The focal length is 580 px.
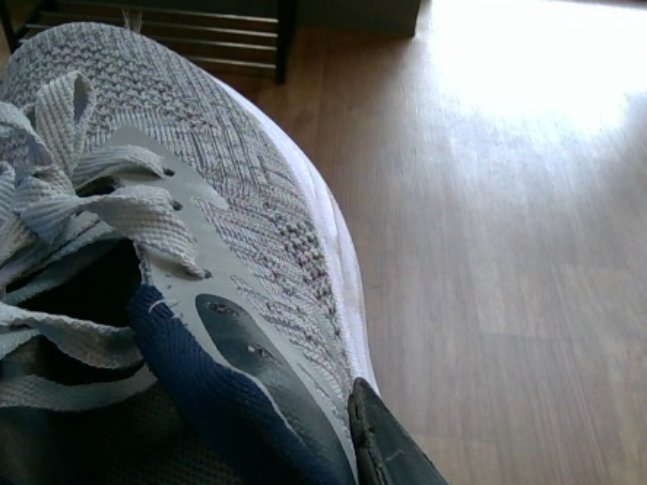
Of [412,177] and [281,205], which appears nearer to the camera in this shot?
[281,205]

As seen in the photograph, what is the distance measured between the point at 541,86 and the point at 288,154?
3.833 feet

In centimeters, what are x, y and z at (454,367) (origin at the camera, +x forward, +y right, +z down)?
(67.4, 15.1, 14.5)

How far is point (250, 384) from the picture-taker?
68mm

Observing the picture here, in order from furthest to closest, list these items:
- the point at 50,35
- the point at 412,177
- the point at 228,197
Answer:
the point at 412,177
the point at 50,35
the point at 228,197

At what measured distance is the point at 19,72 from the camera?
0.164m

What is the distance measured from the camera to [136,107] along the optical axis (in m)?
0.152

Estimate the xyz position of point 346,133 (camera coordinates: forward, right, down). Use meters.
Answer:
(0.993, 0.038, -0.183)

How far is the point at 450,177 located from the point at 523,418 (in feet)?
1.370

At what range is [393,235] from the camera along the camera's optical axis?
81.9cm

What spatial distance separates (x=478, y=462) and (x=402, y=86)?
0.751m

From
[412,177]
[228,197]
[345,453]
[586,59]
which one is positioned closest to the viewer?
[345,453]

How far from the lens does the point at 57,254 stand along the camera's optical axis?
110mm

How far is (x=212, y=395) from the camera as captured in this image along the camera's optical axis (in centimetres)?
6.7

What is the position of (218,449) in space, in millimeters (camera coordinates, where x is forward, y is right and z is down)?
(70, -13, 25)

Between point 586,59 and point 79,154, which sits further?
point 586,59

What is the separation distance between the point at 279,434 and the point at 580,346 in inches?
28.88

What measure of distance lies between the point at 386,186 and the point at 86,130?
0.775 metres

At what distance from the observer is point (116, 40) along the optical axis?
0.551ft

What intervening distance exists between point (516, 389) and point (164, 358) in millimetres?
655

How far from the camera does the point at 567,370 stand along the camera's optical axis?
69.2 cm

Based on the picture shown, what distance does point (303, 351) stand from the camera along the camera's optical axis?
0.093 metres

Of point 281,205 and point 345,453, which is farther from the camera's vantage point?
point 281,205
